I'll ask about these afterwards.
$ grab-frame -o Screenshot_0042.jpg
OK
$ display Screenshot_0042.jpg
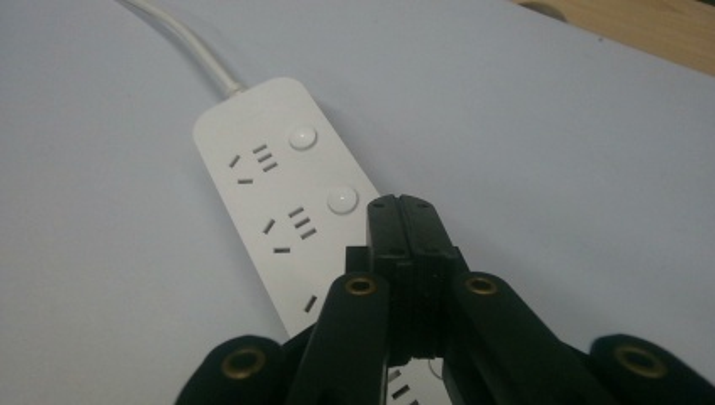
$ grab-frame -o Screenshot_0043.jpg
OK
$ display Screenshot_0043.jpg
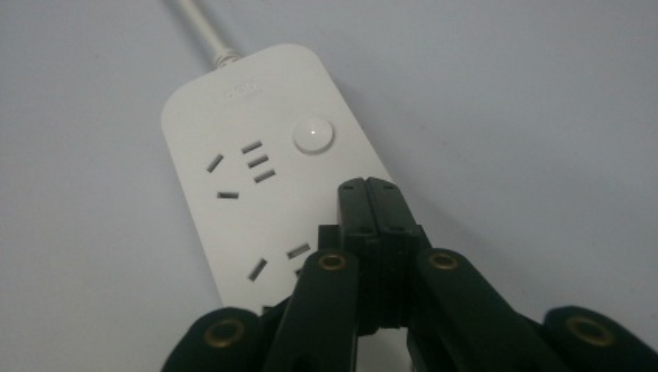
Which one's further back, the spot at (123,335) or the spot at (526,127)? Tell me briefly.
Farther: the spot at (526,127)
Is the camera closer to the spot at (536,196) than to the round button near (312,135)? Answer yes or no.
no
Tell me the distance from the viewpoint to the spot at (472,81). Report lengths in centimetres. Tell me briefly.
Roughly 16.1cm from the viewpoint.
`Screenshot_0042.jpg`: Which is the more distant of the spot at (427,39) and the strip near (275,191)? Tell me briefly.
The spot at (427,39).
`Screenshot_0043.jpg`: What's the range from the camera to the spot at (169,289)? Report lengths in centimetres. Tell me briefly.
13.6cm.
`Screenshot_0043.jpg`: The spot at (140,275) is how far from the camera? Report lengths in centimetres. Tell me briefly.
Maybe 13.9cm.
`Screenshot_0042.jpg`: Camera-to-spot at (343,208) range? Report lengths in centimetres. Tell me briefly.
It's about 17.3cm away.
